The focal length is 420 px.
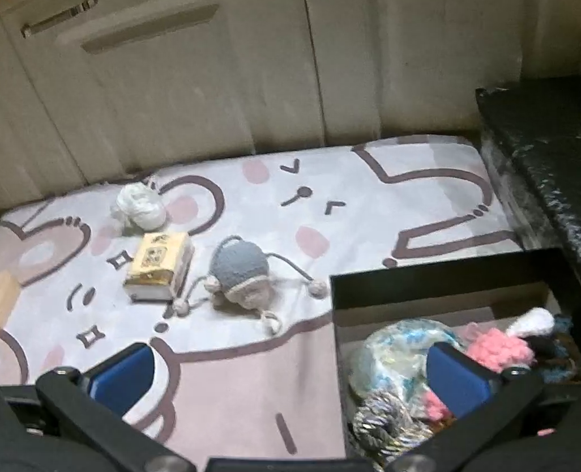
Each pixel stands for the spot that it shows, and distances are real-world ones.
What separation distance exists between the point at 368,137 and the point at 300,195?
0.124m

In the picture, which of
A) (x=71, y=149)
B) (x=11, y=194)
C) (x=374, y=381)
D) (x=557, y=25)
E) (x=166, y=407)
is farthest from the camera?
(x=11, y=194)

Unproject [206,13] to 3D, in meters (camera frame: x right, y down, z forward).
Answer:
(-0.087, -0.231, 0.389)

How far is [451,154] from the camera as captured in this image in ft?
1.553

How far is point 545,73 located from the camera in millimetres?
430

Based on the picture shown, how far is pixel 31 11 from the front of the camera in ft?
1.171

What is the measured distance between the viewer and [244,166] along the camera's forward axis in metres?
0.510

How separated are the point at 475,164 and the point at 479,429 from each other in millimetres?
452

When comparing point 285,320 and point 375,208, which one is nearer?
point 285,320

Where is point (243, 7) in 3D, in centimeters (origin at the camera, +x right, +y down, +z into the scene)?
(-4.9, -23.5, 38.8)

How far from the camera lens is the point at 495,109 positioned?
0.405 meters

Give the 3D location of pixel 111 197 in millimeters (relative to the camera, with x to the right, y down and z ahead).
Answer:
(-238, -52, 525)

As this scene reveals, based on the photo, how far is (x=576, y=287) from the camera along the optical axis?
0.268 metres

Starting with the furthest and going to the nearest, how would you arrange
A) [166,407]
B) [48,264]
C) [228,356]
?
[48,264] > [228,356] > [166,407]

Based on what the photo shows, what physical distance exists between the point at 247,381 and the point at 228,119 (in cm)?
31.1

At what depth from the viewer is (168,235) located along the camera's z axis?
42.5 cm

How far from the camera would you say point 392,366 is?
28.7cm

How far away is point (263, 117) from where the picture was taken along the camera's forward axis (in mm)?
492

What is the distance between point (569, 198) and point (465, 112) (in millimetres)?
214

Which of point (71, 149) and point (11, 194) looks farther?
point (11, 194)

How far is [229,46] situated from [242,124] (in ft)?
0.348

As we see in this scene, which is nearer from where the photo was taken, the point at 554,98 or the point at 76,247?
the point at 554,98

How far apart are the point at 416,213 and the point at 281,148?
19.5 cm
